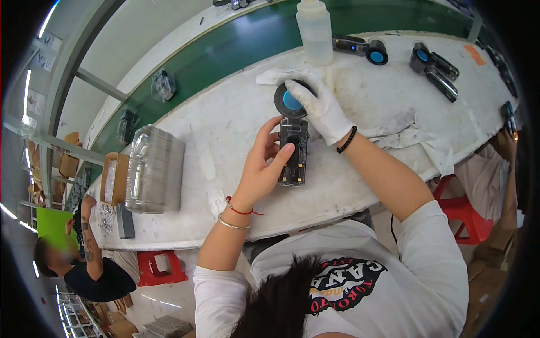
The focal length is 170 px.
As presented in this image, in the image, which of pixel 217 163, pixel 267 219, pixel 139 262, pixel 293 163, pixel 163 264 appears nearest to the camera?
pixel 293 163

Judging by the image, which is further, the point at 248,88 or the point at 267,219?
the point at 248,88

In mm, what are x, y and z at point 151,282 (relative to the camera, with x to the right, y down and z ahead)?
(-857, 851, 880)

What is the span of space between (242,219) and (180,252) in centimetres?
99.1

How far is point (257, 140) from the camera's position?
10.29 inches

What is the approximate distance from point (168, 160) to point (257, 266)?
413 mm

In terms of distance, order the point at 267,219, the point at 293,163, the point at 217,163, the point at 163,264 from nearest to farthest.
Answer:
the point at 293,163, the point at 267,219, the point at 217,163, the point at 163,264

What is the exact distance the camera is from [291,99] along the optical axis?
0.749 ft

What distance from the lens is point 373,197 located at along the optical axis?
0.262 meters

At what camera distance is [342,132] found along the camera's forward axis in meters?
0.224

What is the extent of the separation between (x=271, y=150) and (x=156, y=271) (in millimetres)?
1743

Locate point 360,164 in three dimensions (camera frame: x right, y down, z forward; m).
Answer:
(0.151, -0.007, 0.248)

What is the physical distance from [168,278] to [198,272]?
126.8cm

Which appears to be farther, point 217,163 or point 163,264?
point 163,264

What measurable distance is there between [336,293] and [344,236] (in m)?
0.233

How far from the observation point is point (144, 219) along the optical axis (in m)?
0.440

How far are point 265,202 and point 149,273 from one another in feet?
4.087

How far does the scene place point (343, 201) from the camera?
0.918 ft

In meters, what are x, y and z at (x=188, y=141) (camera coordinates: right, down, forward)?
(-0.207, -0.074, 0.426)

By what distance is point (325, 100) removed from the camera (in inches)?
8.62

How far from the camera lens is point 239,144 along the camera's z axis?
14.73 inches

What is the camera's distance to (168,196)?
35.7 centimetres
